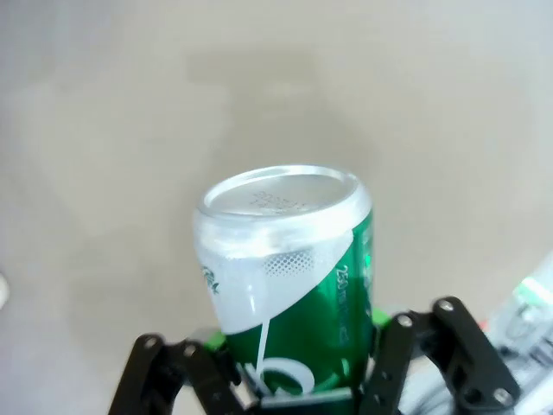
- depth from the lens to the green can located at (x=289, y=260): 8.5 centimetres
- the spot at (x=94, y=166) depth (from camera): 18.3 centimetres
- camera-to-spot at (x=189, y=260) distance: 21.6 centimetres
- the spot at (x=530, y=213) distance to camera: 25.8 centimetres
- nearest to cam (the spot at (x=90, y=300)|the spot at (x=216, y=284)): the spot at (x=216, y=284)
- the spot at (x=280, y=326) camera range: 9.2 centimetres
